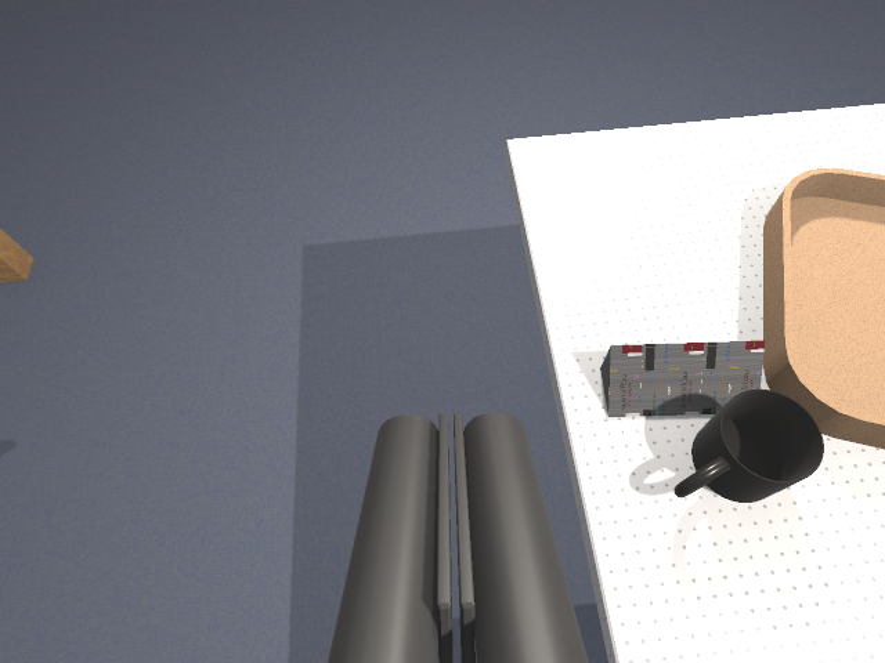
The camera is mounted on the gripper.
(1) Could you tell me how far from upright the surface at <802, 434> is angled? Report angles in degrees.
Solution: 0°
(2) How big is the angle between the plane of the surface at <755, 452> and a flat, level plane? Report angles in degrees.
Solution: 0°
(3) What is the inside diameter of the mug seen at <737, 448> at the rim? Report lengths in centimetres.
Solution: 7.0 cm
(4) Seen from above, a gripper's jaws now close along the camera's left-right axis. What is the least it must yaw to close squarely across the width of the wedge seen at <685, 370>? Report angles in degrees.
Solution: 87°
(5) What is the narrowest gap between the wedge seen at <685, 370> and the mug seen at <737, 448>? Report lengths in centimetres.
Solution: 0.5 cm
